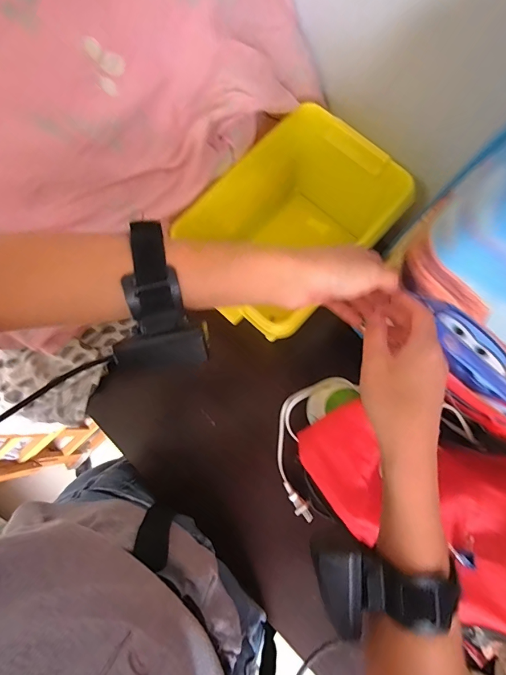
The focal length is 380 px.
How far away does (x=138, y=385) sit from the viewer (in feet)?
2.090

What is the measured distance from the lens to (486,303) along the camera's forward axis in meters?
0.287

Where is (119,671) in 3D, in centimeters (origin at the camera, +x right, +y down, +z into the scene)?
(-6.4, 16.1, 18.5)

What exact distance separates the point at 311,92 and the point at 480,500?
56.5 centimetres

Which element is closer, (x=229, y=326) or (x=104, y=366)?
(x=104, y=366)

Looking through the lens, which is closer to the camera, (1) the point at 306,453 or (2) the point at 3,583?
(2) the point at 3,583

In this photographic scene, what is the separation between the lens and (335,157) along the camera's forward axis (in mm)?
593

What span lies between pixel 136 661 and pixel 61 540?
11.5 cm

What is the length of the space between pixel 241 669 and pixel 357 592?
0.215 m

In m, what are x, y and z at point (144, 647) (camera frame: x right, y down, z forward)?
(-0.061, 0.174, 0.214)

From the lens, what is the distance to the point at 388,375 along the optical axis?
0.897ft

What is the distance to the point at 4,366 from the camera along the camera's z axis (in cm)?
50.0

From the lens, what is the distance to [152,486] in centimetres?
64.0

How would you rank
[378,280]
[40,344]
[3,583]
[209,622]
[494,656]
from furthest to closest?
[494,656] > [40,344] > [209,622] > [378,280] > [3,583]

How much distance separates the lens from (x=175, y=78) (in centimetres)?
40.8

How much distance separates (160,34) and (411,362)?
0.404 m

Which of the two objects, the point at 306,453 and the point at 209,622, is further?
the point at 306,453

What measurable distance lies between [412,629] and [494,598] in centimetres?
23.5

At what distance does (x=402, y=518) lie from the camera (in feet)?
0.828

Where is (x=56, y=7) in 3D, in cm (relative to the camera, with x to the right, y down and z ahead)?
(-18.7, -31.4, 36.4)

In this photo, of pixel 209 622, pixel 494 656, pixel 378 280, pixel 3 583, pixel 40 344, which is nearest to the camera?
pixel 3 583

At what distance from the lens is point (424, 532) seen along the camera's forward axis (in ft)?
0.806

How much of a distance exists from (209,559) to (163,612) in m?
0.113
